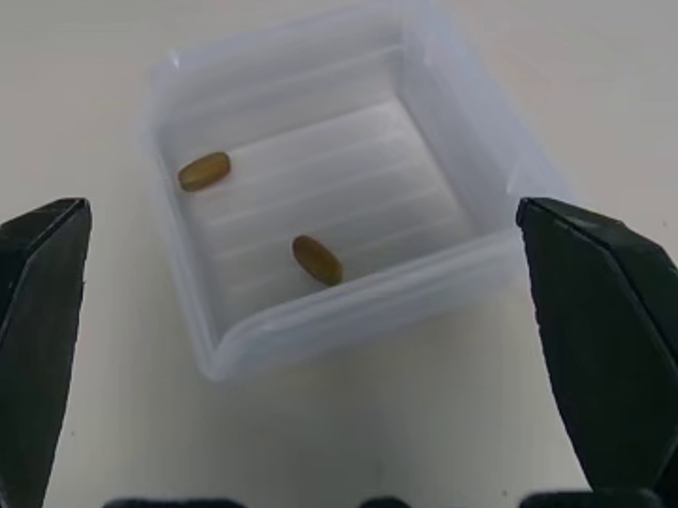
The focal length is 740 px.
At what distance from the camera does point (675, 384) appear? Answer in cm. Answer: The depth is 8.5 centimetres.
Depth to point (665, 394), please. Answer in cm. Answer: Roughly 8.7 centimetres.
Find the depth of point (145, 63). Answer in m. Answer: Close to 0.283 metres.
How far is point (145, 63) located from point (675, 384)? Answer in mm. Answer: About 245 millimetres.
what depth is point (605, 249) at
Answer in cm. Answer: It's about 10.3 centimetres away.
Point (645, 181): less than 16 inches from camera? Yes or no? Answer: Yes
